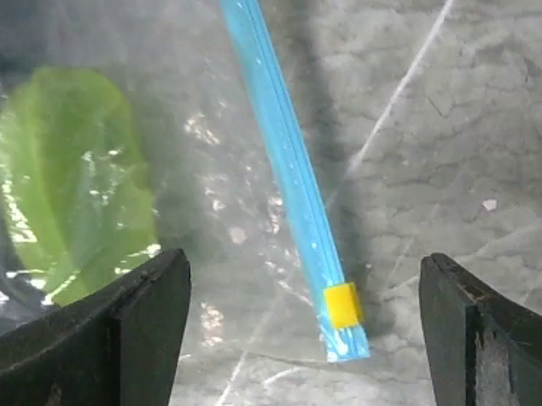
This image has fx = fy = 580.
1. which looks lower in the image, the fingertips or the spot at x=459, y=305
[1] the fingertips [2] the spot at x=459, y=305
2
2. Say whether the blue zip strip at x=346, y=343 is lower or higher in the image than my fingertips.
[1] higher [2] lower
2
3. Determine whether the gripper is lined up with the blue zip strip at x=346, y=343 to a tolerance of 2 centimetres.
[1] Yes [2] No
2
